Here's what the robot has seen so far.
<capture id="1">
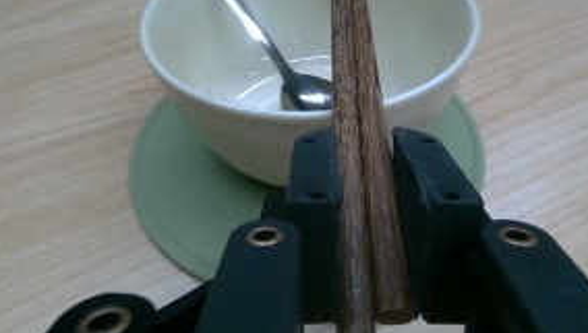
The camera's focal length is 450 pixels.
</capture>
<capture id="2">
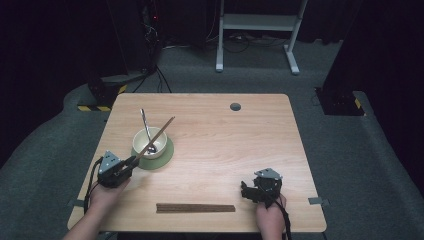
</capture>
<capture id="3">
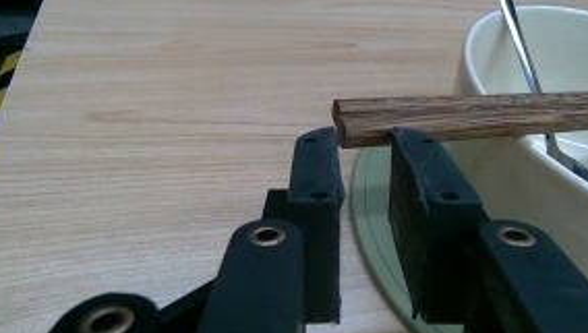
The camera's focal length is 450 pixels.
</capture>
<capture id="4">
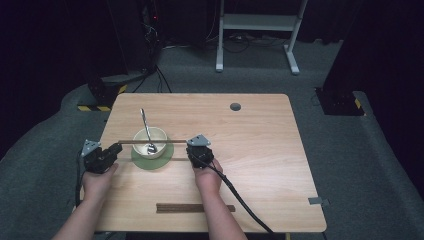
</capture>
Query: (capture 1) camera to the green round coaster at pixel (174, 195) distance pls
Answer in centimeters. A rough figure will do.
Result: 19 centimeters.
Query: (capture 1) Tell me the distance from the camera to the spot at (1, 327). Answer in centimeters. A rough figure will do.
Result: 16 centimeters.
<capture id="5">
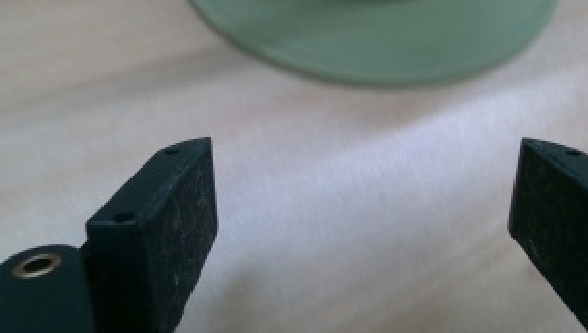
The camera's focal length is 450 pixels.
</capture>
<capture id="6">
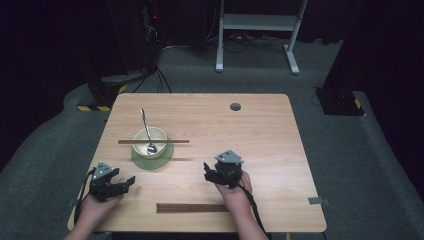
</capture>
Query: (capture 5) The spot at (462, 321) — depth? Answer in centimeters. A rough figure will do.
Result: 11 centimeters.
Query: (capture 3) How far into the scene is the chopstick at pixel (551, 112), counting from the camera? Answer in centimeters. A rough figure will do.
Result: 11 centimeters.
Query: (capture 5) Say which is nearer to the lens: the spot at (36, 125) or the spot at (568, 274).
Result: The spot at (568, 274).
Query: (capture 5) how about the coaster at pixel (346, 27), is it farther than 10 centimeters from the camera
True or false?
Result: True.
